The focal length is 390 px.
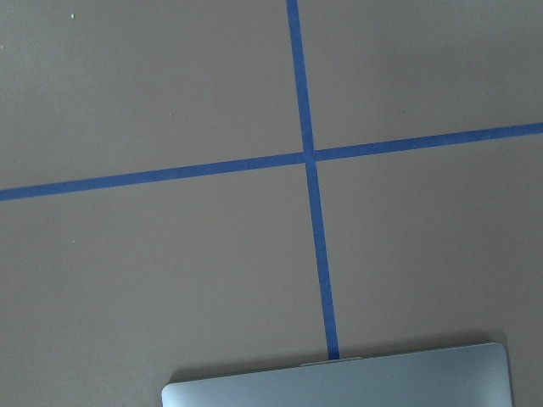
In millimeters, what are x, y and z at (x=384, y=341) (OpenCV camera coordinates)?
(103, 124, 357)

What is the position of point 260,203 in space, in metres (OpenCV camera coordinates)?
(-0.010, -0.002, 0.357)

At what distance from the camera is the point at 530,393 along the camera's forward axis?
356mm

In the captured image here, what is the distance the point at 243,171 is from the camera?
0.357m

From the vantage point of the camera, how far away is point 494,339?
0.355 m

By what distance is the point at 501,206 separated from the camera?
35.3cm

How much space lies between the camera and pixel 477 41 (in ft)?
1.150

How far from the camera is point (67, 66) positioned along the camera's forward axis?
358 millimetres

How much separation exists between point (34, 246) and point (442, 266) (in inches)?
14.69

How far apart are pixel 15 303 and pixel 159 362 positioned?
0.144 m

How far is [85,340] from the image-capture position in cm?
36.3

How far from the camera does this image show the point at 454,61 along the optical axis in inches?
13.84

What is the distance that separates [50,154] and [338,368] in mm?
324

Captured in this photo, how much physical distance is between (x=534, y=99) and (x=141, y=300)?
1.308 feet

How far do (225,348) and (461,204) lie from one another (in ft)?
0.821

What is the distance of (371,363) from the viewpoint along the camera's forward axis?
34.8 cm

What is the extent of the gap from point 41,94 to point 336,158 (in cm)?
27.5

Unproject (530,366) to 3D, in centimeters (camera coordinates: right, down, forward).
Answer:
(23.5, 14.7, 35.5)
